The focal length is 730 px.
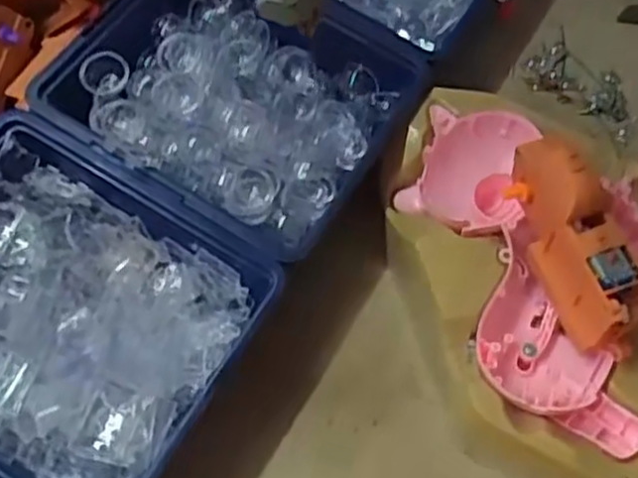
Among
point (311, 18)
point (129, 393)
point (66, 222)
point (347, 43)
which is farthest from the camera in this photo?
point (347, 43)

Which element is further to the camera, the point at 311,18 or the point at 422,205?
the point at 422,205

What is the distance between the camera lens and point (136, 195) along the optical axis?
1.166 feet

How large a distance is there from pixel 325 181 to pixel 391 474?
0.15 metres

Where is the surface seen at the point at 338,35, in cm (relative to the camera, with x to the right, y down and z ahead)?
(1.1, -11.4, 40.6)

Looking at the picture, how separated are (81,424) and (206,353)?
0.06 meters

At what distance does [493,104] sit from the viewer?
1.286 ft

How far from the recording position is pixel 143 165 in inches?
14.01

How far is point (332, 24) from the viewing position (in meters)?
0.41

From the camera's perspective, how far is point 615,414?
33.2 centimetres

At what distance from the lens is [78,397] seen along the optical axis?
324 mm

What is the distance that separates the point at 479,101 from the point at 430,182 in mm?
54

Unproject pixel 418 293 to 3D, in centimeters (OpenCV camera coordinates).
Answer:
(5.3, 2.8, 38.4)

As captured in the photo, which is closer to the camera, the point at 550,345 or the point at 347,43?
the point at 550,345

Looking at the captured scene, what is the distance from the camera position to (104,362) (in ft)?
1.09

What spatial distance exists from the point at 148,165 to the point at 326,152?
90 mm

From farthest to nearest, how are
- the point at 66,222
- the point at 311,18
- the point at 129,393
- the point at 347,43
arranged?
the point at 347,43 > the point at 66,222 > the point at 129,393 > the point at 311,18

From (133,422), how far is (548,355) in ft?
0.62

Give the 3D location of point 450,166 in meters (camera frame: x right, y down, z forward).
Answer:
(0.070, -0.039, 0.384)

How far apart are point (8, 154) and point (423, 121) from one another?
20.8 cm

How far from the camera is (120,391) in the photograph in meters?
0.33

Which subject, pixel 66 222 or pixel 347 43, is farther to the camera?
pixel 347 43

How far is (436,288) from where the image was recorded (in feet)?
1.13
